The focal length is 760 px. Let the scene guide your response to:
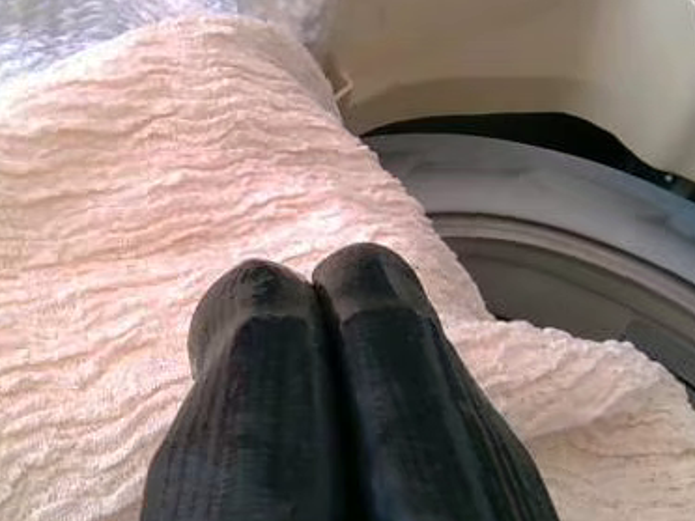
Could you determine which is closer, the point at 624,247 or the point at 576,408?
the point at 576,408

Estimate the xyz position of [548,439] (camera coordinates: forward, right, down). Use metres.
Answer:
(0.109, 0.027, 0.025)

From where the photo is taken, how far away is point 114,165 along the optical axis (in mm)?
127

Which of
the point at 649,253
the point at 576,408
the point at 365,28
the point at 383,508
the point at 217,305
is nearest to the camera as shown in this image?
the point at 383,508

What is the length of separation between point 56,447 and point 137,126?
62 millimetres

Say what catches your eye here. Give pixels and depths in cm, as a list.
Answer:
- drum (641, 295): 45.2 cm

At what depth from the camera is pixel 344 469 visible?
0.213ft

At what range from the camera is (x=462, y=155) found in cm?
43.2

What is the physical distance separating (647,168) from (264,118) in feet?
1.21

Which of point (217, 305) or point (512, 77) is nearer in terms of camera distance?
point (217, 305)

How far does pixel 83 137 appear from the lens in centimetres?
12.6

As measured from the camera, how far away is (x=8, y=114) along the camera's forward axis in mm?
124

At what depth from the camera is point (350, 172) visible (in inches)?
5.54

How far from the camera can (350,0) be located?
319 mm

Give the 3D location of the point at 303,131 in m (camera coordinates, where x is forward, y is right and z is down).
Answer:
(0.146, -0.009, -0.025)

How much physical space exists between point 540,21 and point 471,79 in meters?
0.04

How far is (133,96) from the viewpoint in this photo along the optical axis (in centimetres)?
13.5

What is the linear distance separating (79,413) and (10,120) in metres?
0.06
